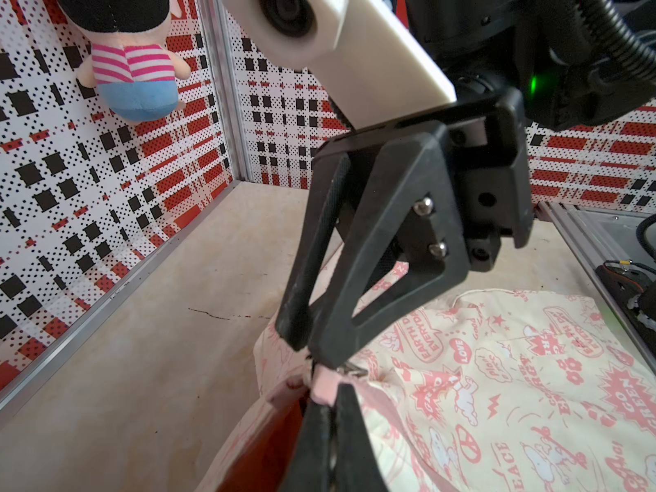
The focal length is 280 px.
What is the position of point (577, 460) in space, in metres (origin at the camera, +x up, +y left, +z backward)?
(-0.191, -0.237, -0.260)

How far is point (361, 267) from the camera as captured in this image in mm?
95

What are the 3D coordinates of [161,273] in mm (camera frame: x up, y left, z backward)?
(-42, 268, -450)

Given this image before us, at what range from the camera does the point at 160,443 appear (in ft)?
0.900

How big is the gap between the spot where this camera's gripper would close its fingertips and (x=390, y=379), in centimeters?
23.4

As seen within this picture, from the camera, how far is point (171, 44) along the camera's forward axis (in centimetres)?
48.8

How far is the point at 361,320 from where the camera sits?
0.100 metres

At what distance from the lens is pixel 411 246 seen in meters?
0.121

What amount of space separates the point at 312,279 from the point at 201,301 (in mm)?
354

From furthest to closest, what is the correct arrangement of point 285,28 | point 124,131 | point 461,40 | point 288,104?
point 288,104, point 124,131, point 461,40, point 285,28

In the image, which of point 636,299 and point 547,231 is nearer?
point 636,299

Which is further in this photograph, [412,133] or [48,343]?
[48,343]

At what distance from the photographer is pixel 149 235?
51.9cm

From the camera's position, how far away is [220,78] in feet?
1.999

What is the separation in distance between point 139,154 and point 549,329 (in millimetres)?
681

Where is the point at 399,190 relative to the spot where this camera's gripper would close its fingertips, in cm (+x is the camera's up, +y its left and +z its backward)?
(6.8, -2.4, -0.1)

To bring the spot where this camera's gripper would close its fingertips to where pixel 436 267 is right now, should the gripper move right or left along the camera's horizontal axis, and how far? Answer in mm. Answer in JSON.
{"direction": "right", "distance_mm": 45}

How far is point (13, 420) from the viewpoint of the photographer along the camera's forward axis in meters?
0.291

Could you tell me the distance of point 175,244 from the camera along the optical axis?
0.530 m

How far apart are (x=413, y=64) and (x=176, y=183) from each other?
1.870 ft

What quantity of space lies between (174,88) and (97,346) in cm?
33.0

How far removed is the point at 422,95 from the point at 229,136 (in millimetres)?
664

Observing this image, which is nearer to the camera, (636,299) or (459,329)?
(459,329)

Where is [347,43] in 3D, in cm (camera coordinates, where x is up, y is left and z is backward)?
(7.0, -0.7, -10.0)

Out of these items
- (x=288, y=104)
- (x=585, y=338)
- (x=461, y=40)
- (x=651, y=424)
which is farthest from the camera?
(x=288, y=104)

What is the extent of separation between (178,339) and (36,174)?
25.6 centimetres

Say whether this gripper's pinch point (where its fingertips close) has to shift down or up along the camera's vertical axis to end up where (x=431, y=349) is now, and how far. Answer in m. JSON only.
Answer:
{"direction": "down", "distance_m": 0.071}
